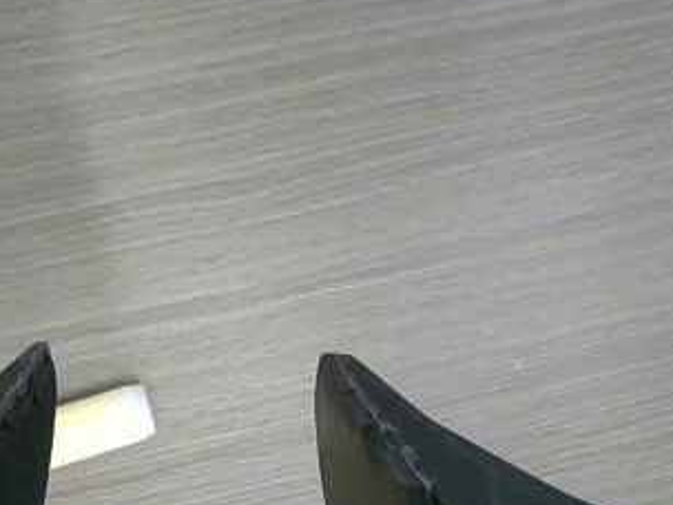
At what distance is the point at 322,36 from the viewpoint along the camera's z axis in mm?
363

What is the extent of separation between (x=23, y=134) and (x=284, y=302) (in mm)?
129

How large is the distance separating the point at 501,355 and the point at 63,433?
0.195m

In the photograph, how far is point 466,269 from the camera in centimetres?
39.3

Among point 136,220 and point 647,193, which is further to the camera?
point 647,193

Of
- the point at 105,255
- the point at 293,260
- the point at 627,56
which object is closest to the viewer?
the point at 105,255

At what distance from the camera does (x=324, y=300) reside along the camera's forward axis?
0.377 m

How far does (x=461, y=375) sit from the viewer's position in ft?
1.307

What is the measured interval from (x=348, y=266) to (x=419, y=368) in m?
0.057

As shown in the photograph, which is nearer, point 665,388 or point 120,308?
point 120,308

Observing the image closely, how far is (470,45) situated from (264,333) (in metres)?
0.151

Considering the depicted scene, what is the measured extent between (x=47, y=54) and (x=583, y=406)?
0.284 metres

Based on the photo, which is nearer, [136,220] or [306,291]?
[136,220]

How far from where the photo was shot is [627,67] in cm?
40.3

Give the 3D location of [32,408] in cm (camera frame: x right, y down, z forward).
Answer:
(-4.3, 2.2, 11.8)

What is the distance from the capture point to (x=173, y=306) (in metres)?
0.359

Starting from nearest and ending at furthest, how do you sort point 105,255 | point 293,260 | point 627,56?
point 105,255, point 293,260, point 627,56

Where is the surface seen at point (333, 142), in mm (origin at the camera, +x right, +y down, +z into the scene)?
(-2, -46, 370)

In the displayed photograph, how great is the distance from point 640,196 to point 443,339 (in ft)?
0.364

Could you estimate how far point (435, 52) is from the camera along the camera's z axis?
0.378 meters

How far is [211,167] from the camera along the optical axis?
1.170 feet

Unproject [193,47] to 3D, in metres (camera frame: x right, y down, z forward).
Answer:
(-0.058, -0.083, 0.349)

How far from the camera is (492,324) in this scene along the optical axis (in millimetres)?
400
